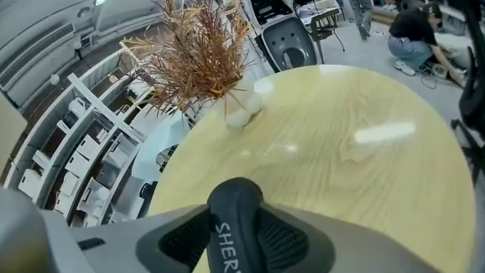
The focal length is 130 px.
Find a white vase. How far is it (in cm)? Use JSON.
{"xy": [240, 103], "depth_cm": 22.1}
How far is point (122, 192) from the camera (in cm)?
139.4
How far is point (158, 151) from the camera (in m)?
0.76
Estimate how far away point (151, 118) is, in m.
1.64
